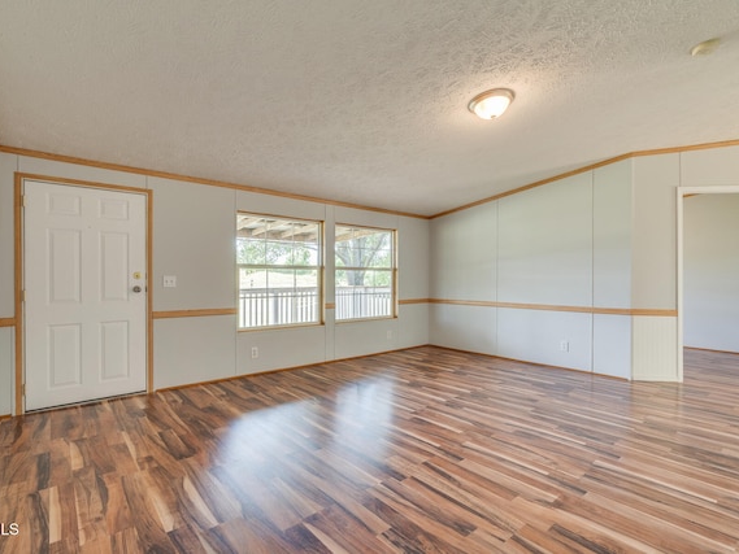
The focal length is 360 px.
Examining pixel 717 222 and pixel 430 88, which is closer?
pixel 430 88

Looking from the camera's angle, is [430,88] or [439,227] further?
[439,227]

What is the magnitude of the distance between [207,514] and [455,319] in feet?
16.0

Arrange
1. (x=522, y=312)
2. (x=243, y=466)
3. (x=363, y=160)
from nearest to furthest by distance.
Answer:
(x=243, y=466), (x=363, y=160), (x=522, y=312)

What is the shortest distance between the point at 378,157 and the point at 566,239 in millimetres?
2761

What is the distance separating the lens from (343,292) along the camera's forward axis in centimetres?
545

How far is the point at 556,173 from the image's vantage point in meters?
4.68

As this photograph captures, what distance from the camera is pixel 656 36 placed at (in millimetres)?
2216

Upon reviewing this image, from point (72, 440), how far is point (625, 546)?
346 centimetres

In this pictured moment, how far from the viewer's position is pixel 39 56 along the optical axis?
2006 mm

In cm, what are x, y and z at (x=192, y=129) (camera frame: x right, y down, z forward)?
(-145, -121, 296)

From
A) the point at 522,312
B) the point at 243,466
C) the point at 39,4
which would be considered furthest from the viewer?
the point at 522,312

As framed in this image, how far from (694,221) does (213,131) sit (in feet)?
23.6

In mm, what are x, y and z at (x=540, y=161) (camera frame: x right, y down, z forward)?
(1991, -1343, 4238)

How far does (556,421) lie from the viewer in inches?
119

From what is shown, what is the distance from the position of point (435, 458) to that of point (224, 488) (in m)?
1.30

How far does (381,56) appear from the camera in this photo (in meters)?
2.20

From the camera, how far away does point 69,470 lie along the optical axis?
2.23 metres

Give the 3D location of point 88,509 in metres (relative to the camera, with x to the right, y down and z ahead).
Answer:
(-1.45, 1.20, 1.86)

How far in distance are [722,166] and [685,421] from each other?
9.60 feet

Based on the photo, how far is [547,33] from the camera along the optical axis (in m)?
2.11

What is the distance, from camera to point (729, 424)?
2945 mm

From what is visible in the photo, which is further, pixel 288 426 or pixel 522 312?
pixel 522 312
